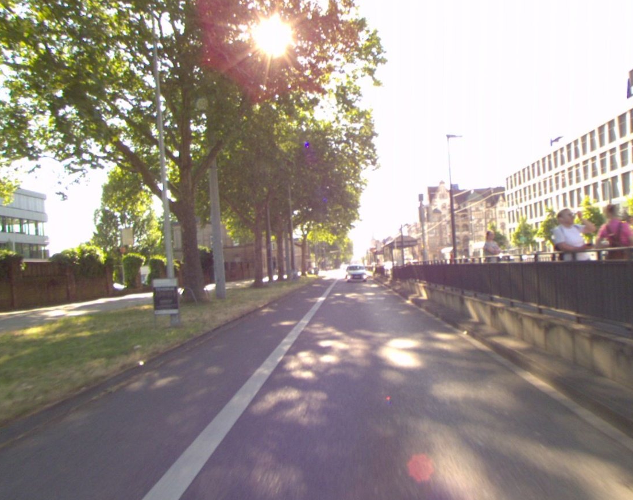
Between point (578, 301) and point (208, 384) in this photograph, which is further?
point (208, 384)

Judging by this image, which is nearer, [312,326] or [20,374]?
[20,374]

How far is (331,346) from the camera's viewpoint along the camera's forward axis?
10.5 metres

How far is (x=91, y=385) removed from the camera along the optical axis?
23.7 ft

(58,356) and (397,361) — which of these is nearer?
(397,361)

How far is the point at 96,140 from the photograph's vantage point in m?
9.35

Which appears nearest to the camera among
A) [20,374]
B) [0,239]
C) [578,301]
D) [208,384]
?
[578,301]

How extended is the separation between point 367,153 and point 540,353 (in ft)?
112

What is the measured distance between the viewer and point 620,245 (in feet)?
18.4

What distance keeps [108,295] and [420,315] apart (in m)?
24.1

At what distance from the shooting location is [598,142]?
7171cm

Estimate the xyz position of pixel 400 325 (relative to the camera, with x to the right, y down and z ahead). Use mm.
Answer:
(2276, 1975, 13457)

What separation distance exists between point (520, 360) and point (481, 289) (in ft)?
12.8

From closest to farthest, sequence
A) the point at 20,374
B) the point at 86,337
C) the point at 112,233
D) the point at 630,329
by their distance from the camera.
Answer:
the point at 630,329
the point at 20,374
the point at 86,337
the point at 112,233

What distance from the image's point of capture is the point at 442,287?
16436 millimetres

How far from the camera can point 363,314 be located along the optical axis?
55.4 ft

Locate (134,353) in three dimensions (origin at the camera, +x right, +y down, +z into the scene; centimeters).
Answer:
(-325, 190, 968)

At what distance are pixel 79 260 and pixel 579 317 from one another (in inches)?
1133

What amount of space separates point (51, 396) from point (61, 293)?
2393cm

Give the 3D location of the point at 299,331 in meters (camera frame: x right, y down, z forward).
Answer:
(-0.35, 2.05, 13.08)

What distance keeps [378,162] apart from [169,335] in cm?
2743

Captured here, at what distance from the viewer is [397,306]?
766 inches

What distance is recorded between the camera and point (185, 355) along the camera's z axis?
33.4 feet
